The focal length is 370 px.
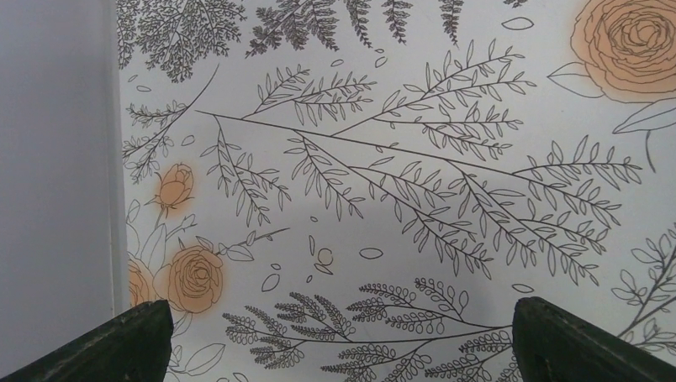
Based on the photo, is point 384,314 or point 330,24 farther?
point 330,24

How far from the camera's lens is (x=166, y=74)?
0.537ft

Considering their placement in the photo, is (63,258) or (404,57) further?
(63,258)

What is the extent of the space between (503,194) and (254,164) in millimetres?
90

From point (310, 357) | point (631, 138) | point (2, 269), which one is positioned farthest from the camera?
point (2, 269)

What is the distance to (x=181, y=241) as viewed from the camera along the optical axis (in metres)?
0.149

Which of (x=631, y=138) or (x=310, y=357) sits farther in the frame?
(x=310, y=357)

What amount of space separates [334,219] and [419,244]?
0.031 meters

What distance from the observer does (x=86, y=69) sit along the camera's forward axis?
7.74 inches

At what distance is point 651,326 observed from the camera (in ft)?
0.321

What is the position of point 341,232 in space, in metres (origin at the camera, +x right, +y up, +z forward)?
(0.001, -0.015, 0.128)

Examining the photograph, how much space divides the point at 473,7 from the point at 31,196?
0.661 ft

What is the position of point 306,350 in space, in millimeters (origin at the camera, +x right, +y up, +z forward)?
(-11, -56, 126)

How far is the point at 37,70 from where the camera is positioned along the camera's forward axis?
0.580 feet

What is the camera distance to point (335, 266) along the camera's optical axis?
5.01 inches

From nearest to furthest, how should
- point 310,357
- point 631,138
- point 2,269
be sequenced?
point 631,138, point 310,357, point 2,269

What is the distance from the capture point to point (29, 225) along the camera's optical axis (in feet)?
0.524

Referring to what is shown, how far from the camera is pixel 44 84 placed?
178mm

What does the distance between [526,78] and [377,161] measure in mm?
55

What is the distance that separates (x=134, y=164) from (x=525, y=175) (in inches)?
6.21

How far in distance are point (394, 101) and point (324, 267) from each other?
6.4 cm

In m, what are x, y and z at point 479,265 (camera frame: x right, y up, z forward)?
(0.044, -0.023, 0.113)

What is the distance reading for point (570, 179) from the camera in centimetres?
10.8
